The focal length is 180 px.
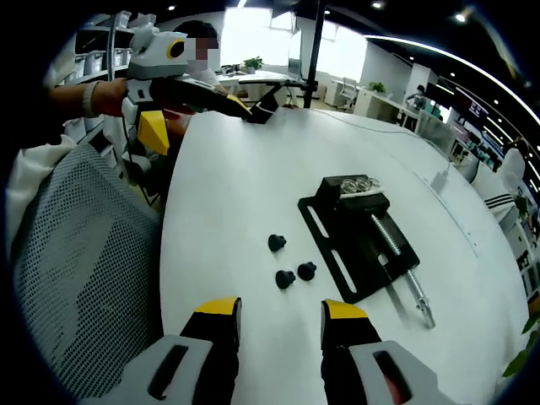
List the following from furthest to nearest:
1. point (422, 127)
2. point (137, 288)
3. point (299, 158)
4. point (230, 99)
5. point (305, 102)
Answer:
1. point (422, 127)
2. point (305, 102)
3. point (299, 158)
4. point (230, 99)
5. point (137, 288)

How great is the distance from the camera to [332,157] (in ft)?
1.165

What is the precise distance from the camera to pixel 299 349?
12.5 centimetres

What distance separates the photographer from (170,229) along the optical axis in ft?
0.641

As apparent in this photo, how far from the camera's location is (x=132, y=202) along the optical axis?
16.6cm

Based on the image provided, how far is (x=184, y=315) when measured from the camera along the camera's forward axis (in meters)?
0.133

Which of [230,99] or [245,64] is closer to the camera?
[230,99]

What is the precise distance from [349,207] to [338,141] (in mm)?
308

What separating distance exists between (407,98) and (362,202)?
486.0 centimetres

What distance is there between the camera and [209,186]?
0.253 meters

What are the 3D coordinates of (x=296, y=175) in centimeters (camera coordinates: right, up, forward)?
(2.9, 6.4, 29.3)

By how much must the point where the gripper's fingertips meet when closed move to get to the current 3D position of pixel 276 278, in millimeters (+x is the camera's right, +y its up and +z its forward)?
(-7, -2, 44)

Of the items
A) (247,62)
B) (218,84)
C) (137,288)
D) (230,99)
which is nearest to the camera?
(137,288)

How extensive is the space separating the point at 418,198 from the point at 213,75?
3.164 ft

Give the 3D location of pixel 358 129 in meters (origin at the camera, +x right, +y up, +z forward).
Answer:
(0.275, 0.295, 0.533)

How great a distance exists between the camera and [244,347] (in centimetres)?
12.3

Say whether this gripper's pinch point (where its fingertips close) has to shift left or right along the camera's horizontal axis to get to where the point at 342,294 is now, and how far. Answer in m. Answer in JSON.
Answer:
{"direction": "right", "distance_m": 0.061}

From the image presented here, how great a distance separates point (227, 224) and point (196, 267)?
0.066m

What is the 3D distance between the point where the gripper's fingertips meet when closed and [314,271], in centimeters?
5.4

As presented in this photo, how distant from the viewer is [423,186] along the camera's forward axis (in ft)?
1.146

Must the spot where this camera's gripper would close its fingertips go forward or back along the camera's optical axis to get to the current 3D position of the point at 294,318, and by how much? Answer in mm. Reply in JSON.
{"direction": "forward", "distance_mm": 21}

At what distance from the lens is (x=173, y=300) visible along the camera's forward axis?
140 millimetres

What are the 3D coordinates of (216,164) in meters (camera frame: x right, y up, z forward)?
(-0.112, 0.088, 0.295)

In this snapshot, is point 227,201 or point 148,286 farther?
point 227,201

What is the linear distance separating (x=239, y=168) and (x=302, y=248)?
0.578 feet

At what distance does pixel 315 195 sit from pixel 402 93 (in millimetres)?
5708

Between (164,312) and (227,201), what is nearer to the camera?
(164,312)
